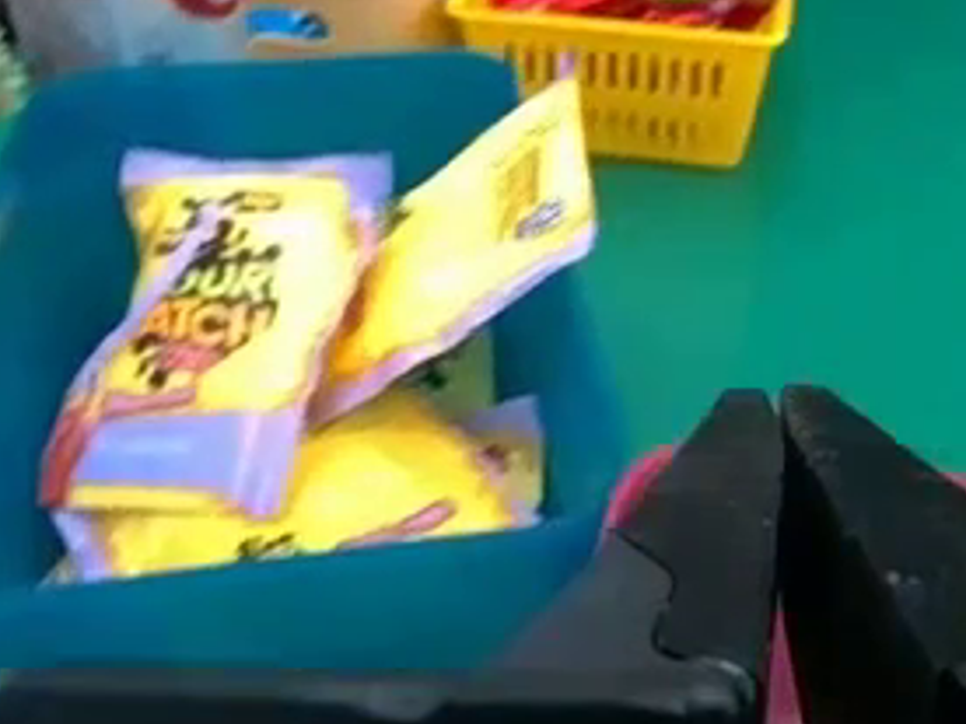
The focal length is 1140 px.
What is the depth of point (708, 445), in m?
0.090
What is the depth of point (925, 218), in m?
0.384
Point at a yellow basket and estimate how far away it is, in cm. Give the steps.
Pixel: (666, 75)
Edge pixels: (449, 5), (784, 37)
Apparent size = sqrt((784 - 449)^2 + (37 - 5)^2) = 337 px
Real size: about 11.4 cm
Depth = focal length * real size / apparent size = 1140 * 11.4 / 337 = 38.6 cm
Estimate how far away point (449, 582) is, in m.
0.176
